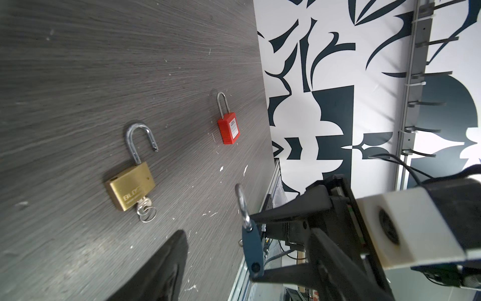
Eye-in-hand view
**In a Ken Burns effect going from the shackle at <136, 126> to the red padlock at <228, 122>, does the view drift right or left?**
right

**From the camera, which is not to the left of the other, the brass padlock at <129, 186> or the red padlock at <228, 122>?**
the red padlock

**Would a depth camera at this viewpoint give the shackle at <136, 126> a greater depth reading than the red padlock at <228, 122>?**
no

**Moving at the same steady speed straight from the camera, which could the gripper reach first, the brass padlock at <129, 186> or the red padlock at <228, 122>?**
the brass padlock

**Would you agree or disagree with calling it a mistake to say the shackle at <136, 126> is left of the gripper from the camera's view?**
disagree

